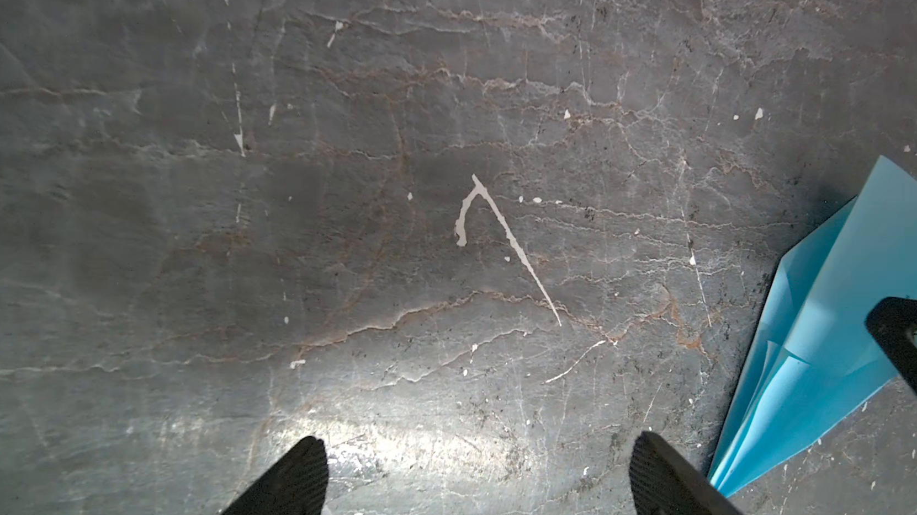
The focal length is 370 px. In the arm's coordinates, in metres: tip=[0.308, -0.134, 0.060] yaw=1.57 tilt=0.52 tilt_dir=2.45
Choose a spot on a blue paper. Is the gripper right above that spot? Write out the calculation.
Blue paper: at (895, 245)
Where the gripper would land: (431, 383)
Offset right in the image ≈ 0.229 m
Offset up in the image ≈ 0.044 m
Image right, in the arm's axes = (cos(yaw), sin(yaw)) = (cos(1.57), sin(1.57)) = (0.001, 1.000)
Image up, in the arm's axes = (-sin(yaw), cos(yaw)) = (-1.000, 0.001)
Move = offset right × image right + offset up × image up = 0.229 × (0.001, 1.000) + 0.044 × (-1.000, 0.001) = (-0.044, 0.229) m
Goal = tip + move = (0.308, -0.134) + (-0.044, 0.229) = (0.264, 0.095) m
Length of the move = √((-0.044)² + 0.229²) = 0.233 m
Lined up (within 0.02 m)? 0.233 ≥ 0.02, so no
